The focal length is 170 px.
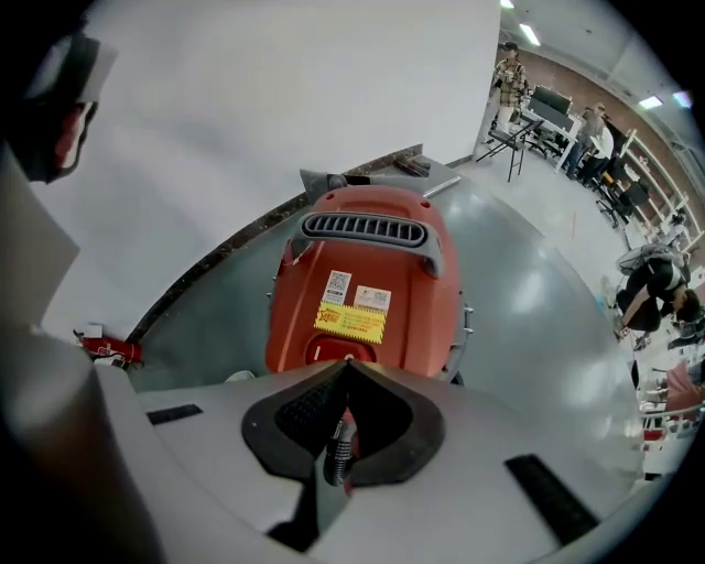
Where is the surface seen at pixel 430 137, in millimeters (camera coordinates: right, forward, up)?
(559, 949, 1050)

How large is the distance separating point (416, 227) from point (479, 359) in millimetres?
567

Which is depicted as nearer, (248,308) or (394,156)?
(248,308)

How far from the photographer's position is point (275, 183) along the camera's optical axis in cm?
68.4

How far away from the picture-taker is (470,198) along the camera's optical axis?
768mm

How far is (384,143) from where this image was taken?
834 mm

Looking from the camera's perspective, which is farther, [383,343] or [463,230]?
[463,230]

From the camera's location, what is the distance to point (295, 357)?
13.9cm

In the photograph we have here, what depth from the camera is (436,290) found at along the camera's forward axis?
148 millimetres

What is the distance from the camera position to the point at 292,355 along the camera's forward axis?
5.52 inches

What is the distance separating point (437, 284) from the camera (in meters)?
0.149

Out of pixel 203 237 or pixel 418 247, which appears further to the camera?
pixel 203 237

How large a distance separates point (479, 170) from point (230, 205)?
2.251 m

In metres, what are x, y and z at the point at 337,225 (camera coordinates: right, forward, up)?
(-0.015, 0.135, 0.045)

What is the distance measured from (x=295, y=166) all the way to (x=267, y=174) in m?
0.140

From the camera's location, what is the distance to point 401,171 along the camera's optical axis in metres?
0.937

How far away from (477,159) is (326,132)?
2008 mm

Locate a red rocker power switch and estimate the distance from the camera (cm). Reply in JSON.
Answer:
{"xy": [326, 350], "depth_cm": 13.7}
